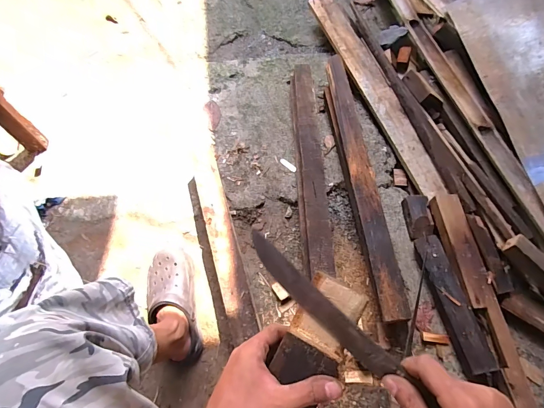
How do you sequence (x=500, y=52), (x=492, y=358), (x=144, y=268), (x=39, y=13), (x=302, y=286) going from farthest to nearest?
(x=39, y=13)
(x=500, y=52)
(x=144, y=268)
(x=492, y=358)
(x=302, y=286)

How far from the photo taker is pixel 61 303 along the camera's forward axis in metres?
0.42

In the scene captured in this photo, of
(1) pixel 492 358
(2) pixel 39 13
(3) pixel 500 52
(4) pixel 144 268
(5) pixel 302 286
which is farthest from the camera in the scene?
(2) pixel 39 13

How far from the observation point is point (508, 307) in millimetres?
751

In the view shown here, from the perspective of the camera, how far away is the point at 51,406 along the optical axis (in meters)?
0.30

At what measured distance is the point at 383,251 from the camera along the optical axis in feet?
2.49

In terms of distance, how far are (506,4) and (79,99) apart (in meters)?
1.47

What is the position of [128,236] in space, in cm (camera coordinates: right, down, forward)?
(-40.1, 9.2, 91.7)

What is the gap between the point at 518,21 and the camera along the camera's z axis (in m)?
0.97

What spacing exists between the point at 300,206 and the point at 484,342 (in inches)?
20.38

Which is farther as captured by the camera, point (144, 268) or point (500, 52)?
point (500, 52)

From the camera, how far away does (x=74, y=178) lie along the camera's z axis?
1045 millimetres

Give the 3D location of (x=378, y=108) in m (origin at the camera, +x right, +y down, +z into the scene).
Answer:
(0.340, -0.306, 1.045)

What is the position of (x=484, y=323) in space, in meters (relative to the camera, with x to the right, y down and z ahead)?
(0.483, 0.272, 0.743)

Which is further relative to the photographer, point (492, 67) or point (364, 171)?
point (492, 67)

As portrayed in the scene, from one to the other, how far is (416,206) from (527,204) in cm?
26.8

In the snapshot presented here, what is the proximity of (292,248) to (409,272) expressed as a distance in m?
0.31

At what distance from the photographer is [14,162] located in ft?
3.48

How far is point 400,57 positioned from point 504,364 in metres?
0.95

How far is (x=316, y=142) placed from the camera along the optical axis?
3.055 feet

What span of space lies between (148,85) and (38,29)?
2.310ft

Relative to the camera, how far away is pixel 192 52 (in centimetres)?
127.5

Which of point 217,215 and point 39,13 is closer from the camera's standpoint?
point 217,215
